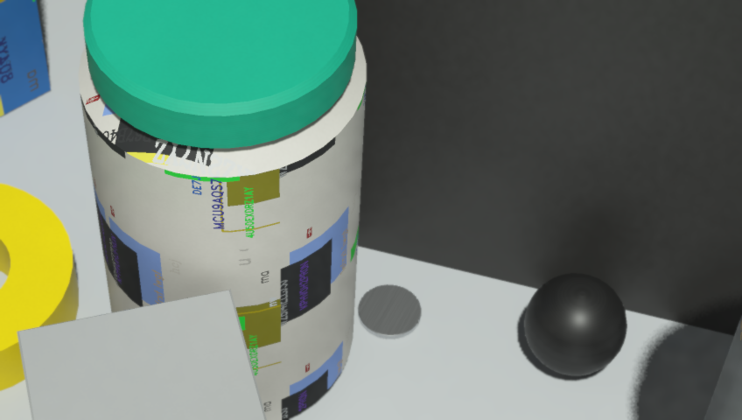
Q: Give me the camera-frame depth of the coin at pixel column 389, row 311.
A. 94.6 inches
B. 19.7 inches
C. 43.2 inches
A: B.
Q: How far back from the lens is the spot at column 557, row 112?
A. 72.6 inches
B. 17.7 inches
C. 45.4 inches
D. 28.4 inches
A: B.
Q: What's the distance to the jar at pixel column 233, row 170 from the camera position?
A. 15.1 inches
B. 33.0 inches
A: A.
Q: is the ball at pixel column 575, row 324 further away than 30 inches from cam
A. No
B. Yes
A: A.
